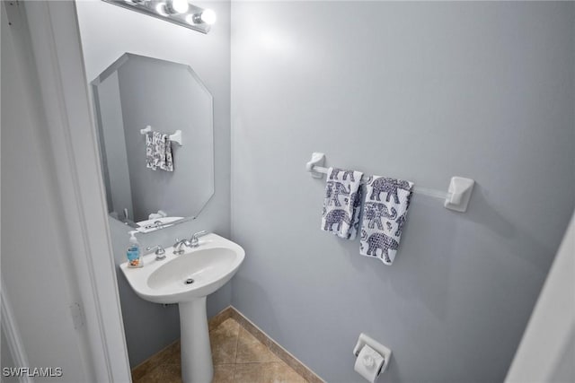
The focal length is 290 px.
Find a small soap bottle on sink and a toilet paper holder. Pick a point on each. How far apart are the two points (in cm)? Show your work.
Small soap bottle on sink: at (134, 252), depth: about 127.4 cm
Toilet paper holder: at (375, 347), depth: about 119.6 cm
Gap across the image: about 111.3 cm
Depth gap = 127.4 - 119.6 = 7.8 cm
Straight-line distance = sqrt(gap across the image^2 + depth gap^2) = sqrt(111.3^2 + 7.8^2) = 111.6 cm
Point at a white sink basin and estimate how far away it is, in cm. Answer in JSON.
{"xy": [186, 269], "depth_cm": 142.5}
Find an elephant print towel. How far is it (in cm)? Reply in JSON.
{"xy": [384, 216], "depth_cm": 104.5}
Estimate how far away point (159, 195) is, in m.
1.382
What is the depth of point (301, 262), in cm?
139.6
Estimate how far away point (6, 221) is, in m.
0.588
